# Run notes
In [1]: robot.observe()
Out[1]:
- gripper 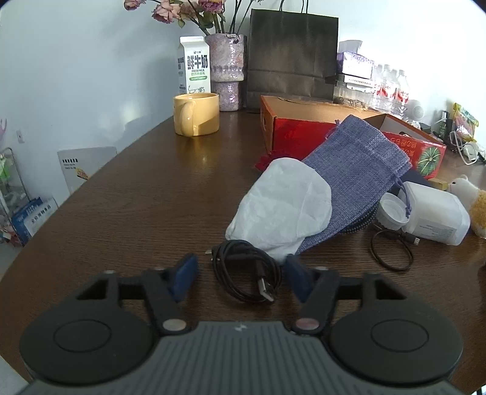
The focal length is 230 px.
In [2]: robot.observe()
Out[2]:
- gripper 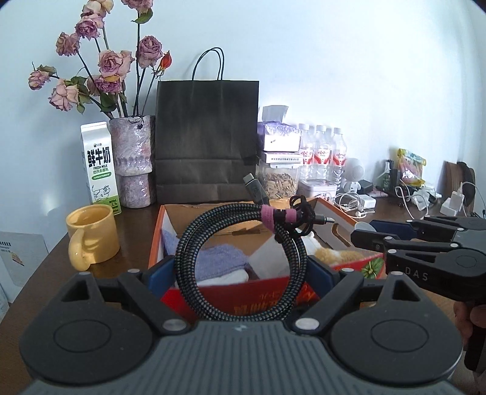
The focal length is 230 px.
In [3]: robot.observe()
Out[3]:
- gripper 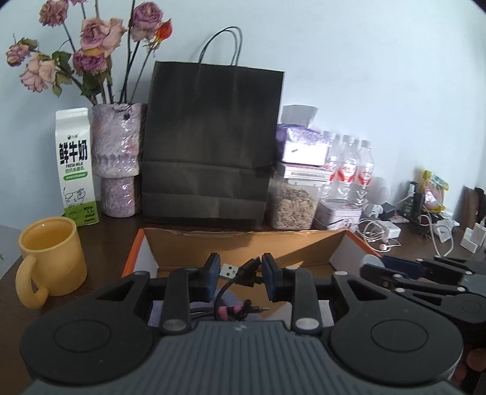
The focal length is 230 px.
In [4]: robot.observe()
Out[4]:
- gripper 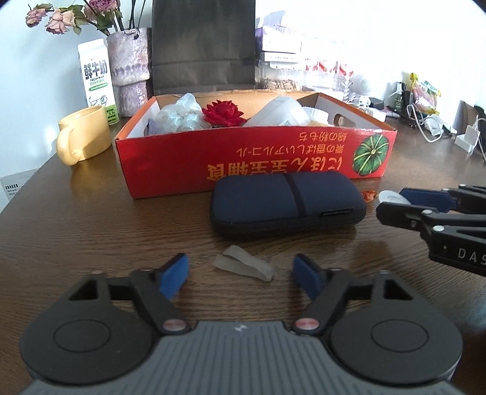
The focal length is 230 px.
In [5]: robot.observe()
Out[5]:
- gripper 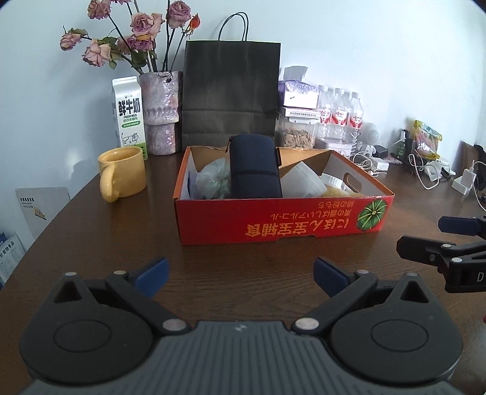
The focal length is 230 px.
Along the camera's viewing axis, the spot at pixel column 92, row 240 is 29 cm out.
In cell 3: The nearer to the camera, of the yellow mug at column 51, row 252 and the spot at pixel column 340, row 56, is the yellow mug at column 51, row 252.
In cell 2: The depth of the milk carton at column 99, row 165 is 45 cm.
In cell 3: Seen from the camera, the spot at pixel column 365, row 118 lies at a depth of 54 cm.
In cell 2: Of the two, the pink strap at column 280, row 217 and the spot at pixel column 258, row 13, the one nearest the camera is the pink strap at column 280, row 217.
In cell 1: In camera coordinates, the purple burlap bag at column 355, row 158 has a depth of 19 cm.
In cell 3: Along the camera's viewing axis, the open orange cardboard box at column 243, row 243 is 32 cm out.
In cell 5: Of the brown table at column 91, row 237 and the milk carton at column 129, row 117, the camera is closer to the brown table.
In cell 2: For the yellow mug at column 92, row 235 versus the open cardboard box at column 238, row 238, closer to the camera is the yellow mug.
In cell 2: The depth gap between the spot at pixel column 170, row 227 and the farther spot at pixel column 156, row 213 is 14 cm.
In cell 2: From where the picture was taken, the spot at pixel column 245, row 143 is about 55 cm away.
